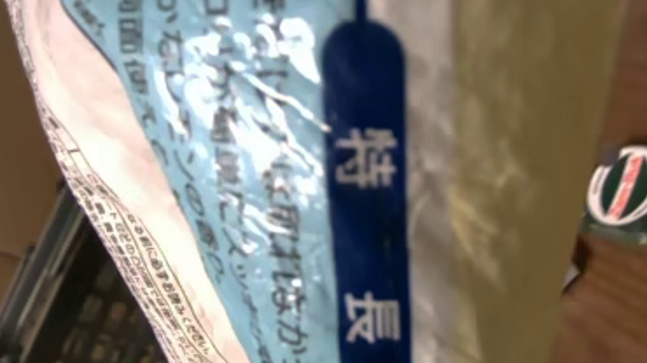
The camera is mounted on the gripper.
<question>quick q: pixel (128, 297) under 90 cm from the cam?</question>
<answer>Yes.</answer>
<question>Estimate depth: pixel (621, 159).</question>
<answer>Its depth is about 36.8 cm.</answer>
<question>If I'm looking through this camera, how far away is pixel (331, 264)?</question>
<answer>Estimated at 6.0 cm.</answer>
